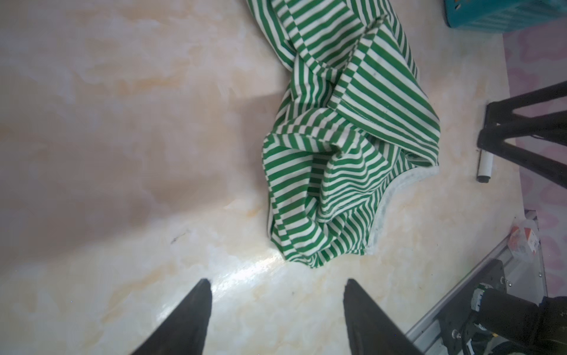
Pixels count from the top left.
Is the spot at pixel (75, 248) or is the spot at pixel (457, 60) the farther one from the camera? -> The spot at pixel (457, 60).
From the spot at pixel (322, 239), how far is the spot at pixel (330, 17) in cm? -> I'd say 19.3 centimetres.
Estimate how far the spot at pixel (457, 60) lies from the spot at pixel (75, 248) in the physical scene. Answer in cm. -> 54.7 centimetres or so.
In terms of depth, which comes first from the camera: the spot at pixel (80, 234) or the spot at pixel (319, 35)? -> The spot at pixel (80, 234) is nearer.
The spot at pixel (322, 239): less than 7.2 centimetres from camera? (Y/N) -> N.
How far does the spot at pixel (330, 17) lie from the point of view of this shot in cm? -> Depth: 18.7 centimetres.
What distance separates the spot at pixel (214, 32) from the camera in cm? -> The depth is 18.0 centimetres.
